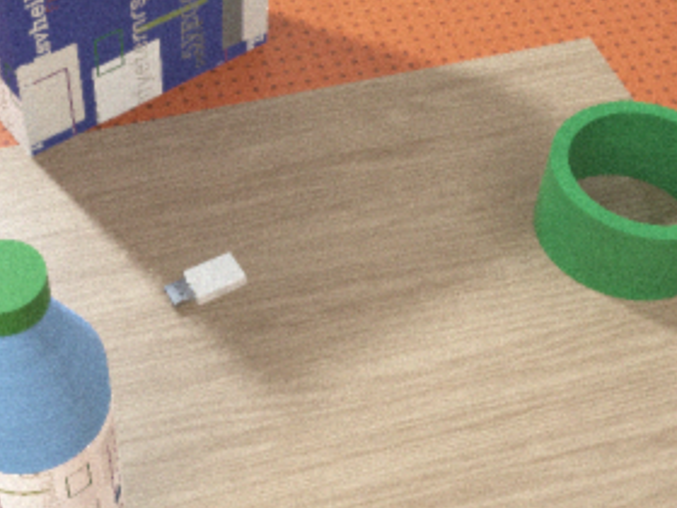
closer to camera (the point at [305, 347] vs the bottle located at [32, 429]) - the bottle located at [32, 429]
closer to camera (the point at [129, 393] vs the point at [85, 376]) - the point at [85, 376]
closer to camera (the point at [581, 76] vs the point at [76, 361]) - the point at [76, 361]
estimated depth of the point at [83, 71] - 64.4 cm
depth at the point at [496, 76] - 72.8 cm
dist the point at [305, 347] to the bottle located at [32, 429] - 21.0 cm
